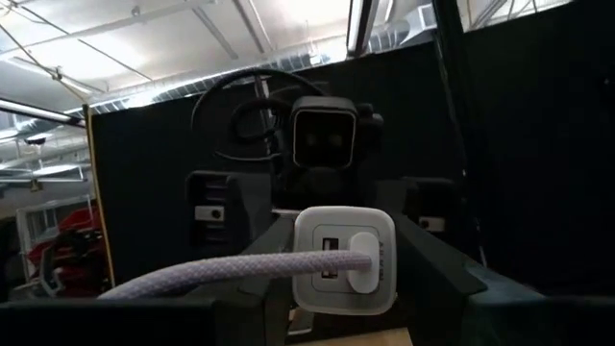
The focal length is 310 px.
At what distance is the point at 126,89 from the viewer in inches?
146.62

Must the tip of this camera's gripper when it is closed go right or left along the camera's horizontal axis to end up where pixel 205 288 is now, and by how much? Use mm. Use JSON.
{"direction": "left", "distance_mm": 30}

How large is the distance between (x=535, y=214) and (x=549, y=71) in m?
0.30

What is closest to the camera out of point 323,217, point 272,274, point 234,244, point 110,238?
point 272,274

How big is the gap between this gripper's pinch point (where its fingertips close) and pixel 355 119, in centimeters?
12.2

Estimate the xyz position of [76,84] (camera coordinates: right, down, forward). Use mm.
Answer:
(-2534, -1002, 3343)

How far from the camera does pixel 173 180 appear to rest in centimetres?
129.3

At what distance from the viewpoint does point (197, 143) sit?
1.30 m

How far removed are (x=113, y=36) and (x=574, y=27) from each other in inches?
139.16

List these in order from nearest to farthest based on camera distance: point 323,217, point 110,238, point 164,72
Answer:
point 323,217 < point 110,238 < point 164,72

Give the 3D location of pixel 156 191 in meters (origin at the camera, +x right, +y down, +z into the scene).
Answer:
(-0.642, 0.064, 1.295)

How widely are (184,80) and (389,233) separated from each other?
13.484ft

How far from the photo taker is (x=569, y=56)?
0.63 m

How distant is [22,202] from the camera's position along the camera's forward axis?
12.335ft

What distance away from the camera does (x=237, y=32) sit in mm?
3488

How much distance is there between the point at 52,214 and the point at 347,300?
4.84 meters

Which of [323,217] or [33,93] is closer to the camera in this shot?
[323,217]

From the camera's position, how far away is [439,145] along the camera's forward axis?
1.28m

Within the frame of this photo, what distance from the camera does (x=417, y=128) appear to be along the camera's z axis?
129.4 cm

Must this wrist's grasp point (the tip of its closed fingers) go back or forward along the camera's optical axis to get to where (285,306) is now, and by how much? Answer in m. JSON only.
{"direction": "back", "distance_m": 0.029}

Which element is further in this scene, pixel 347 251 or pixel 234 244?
pixel 234 244

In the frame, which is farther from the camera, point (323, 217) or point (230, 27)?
point (230, 27)

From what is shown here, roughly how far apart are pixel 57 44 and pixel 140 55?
0.70 metres

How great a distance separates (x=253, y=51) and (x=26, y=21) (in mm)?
2104

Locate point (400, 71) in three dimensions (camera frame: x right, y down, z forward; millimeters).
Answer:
(388, -449, 1330)

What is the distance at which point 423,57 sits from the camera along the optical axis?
1.33 meters

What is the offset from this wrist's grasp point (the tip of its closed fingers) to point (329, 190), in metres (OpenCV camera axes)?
(0.004, -0.009, 0.111)
